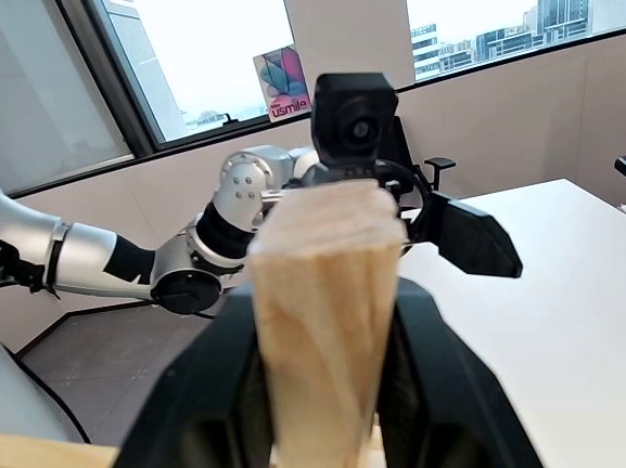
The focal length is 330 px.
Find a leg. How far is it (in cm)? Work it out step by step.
Pixel: (323, 321)
Edges: (257, 335), (384, 356)
Apparent size = sqrt((384 - 257)^2 + (356 - 335)^2) = 129 px
Real size: about 2.5 cm
Depth = focal length * real size / apparent size = 330 * 2.5 / 129 = 6.4 cm
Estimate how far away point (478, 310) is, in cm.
45.6
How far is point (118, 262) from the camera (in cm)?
33.0
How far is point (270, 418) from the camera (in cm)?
7.3
